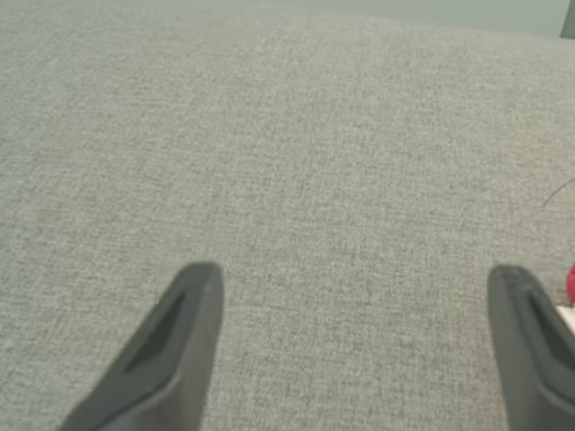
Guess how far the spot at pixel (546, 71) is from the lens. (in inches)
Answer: 14.2 inches.
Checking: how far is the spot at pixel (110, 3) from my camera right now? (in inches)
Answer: 17.0 inches.
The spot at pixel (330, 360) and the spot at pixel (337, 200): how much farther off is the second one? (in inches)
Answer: 2.3 inches.
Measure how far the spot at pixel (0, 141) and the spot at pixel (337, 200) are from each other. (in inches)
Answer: 5.7 inches.
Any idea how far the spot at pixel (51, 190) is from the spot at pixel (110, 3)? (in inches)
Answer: 8.3 inches.
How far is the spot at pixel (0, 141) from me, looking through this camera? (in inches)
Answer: 11.4 inches.
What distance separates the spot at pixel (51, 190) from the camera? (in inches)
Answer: 10.3 inches.
